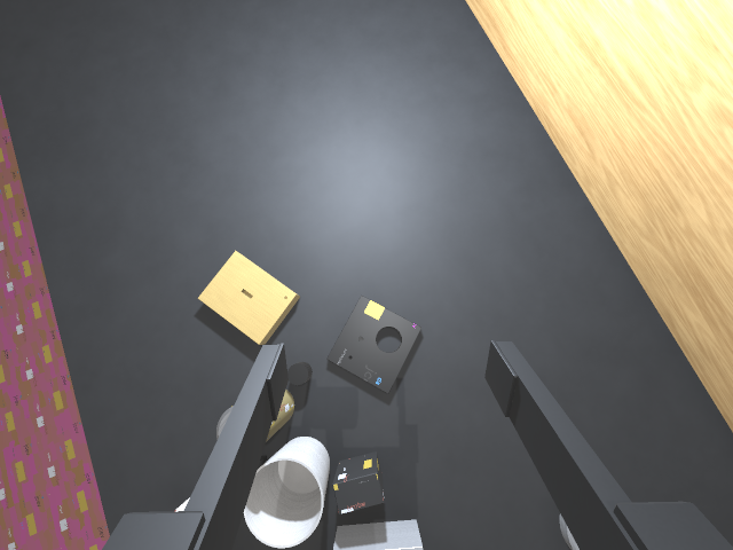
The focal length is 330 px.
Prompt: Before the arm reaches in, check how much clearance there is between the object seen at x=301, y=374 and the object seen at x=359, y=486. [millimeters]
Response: 117

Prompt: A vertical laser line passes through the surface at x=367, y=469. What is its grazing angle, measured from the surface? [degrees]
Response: 1

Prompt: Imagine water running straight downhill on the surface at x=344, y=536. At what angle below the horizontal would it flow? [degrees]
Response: 90

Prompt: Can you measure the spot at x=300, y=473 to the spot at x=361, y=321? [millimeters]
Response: 225

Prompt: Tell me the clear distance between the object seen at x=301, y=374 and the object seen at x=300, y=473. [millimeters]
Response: 71

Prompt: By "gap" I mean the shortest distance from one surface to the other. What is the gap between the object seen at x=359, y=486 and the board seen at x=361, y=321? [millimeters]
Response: 80

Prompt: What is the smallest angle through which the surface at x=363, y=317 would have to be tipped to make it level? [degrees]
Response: 0

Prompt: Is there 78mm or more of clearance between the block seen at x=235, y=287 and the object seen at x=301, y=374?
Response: no

